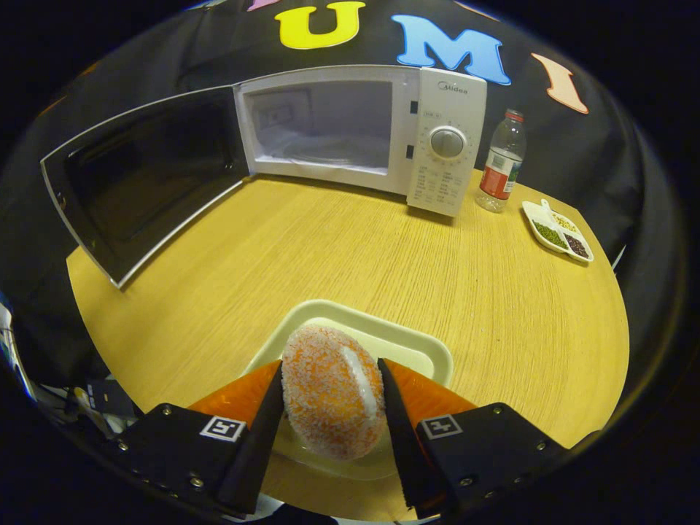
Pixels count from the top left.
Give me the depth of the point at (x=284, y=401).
Approximately 99 mm
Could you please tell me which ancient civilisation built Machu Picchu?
The Inca
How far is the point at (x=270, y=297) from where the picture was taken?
Approximately 219 mm
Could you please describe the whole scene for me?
A wooden table stands in front of a black backdrop decorated with large colourful letters. On it are a white microwave with its door open, a clear bottle, a small divided dish and a pale tray. In the foreground, a gripper with orange and black fingers holds a rounded, sugar-coated-looking item.
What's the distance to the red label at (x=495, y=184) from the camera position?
Approximately 316 mm
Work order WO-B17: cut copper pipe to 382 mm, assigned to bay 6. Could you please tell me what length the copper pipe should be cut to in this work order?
The copper pipe should be cut to 382 mm.
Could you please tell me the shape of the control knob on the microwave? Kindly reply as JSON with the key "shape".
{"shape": "round"}
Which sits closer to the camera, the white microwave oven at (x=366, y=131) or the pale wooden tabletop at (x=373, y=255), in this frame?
The pale wooden tabletop
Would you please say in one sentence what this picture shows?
A gripper holds a rounded, sugary-looking orange item above a pale tray on a wooden table, with an open white microwave behind it.
